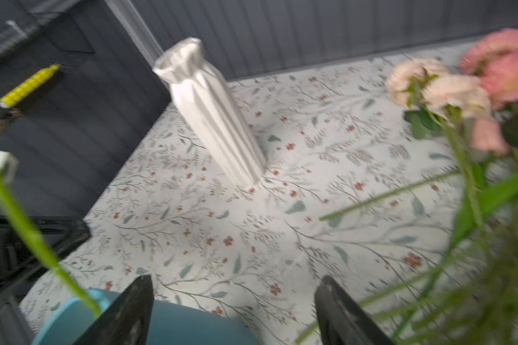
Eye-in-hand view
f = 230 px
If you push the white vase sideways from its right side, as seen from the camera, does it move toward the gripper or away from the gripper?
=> Away from the gripper.
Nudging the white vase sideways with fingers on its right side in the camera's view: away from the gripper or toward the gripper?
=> Away from the gripper.
